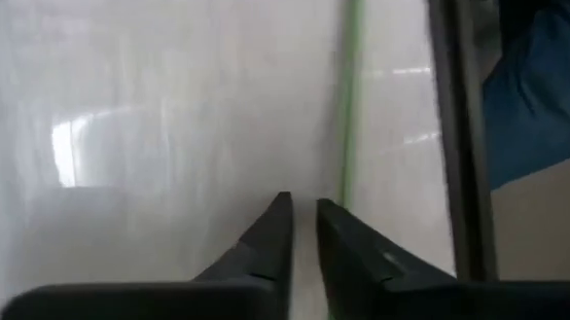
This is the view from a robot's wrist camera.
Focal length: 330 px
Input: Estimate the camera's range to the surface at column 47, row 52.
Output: 9 centimetres
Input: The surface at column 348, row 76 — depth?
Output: 10 centimetres
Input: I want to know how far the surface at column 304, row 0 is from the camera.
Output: 10 centimetres
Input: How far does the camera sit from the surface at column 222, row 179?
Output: 10 centimetres
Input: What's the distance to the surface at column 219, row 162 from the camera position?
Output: 10 centimetres
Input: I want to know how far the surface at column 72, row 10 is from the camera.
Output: 9 centimetres
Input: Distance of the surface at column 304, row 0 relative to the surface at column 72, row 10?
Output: 6 centimetres
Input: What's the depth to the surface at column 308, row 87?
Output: 10 centimetres
